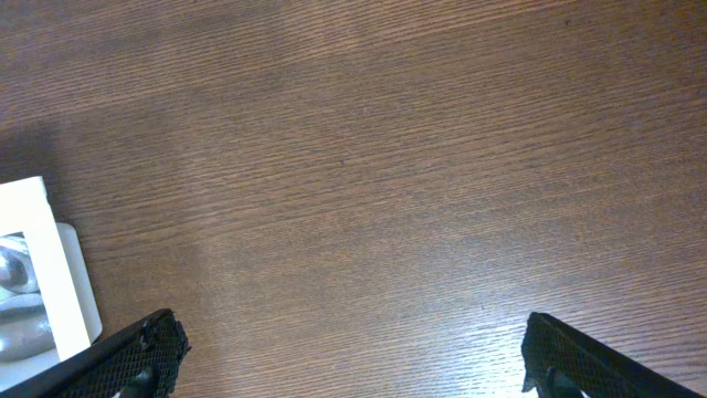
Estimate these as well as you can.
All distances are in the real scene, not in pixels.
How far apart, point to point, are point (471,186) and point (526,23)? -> 0.120 metres.
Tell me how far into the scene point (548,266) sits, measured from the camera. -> 0.245 metres.
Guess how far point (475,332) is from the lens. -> 0.248 metres.
